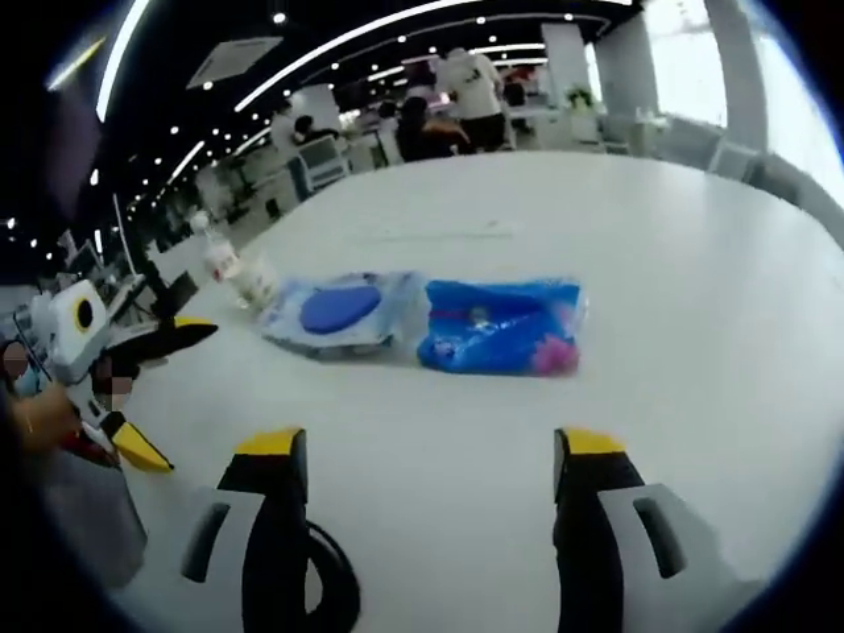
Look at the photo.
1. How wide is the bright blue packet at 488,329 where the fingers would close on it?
0.072m
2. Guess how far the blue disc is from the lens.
0.296m
